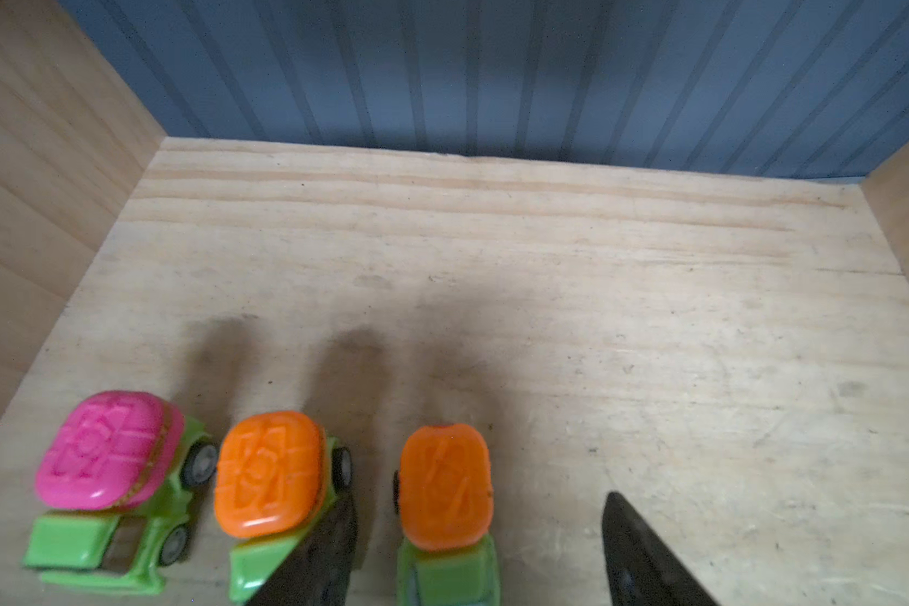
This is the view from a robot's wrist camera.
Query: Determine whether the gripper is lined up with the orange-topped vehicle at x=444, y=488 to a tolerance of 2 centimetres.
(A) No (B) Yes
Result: (B)
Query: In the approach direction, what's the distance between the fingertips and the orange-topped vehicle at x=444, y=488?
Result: 0.6 centimetres
